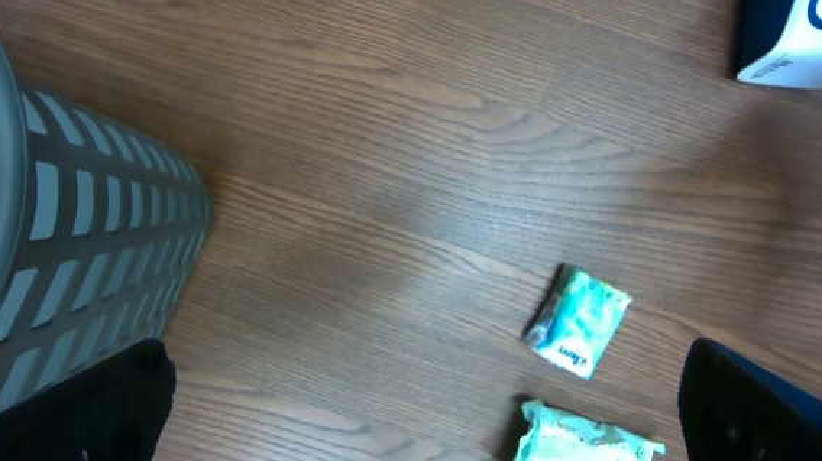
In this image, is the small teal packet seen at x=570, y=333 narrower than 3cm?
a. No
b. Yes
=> a.
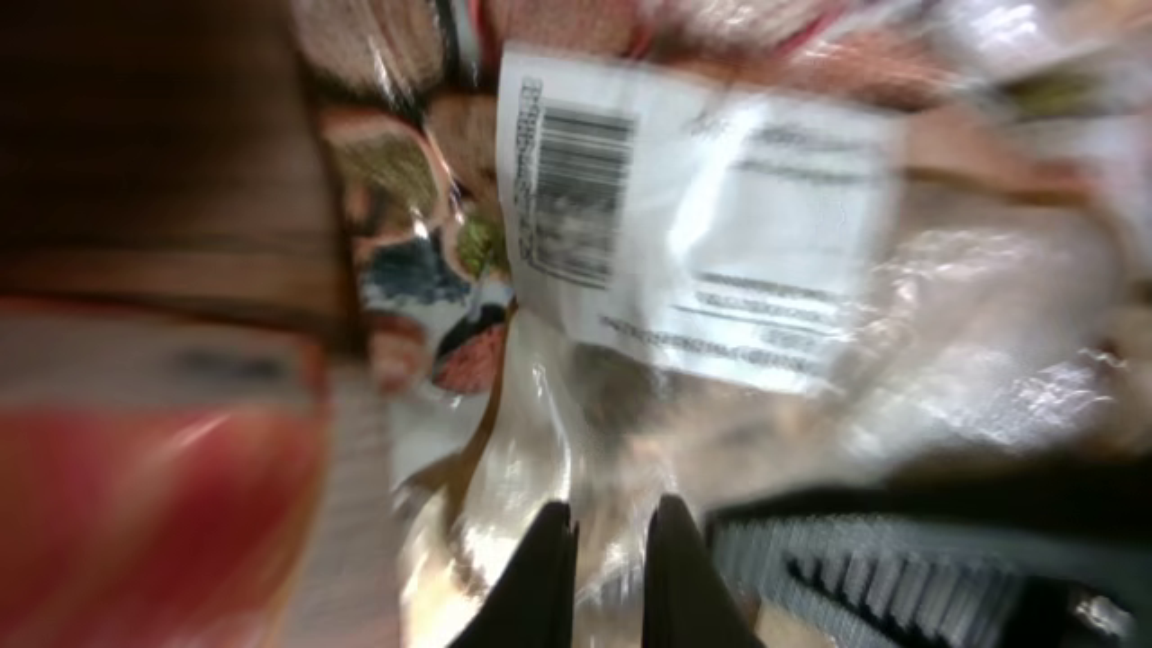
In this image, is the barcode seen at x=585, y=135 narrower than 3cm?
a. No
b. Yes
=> b.
